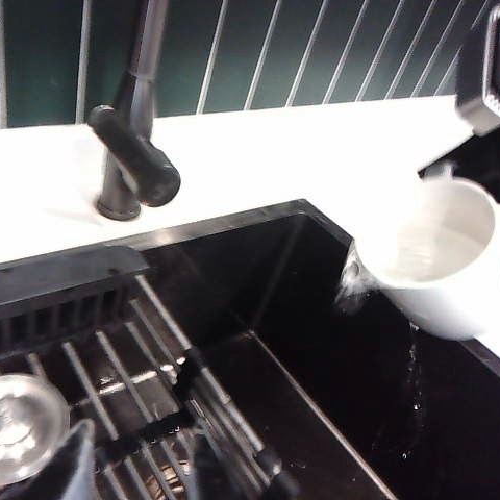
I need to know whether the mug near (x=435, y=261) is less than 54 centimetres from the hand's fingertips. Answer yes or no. Yes.
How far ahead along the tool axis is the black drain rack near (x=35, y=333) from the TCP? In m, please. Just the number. 0.252
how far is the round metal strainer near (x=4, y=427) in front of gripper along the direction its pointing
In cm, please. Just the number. 17.2
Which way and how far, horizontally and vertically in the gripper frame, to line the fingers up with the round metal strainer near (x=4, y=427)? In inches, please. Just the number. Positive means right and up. -4.9, -7.8
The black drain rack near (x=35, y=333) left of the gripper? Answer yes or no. Yes.
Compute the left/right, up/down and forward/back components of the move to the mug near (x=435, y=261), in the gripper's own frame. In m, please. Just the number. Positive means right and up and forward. 0.178, -0.087, 0.221
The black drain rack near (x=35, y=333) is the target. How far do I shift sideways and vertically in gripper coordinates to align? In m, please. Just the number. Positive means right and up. -0.123, -0.177
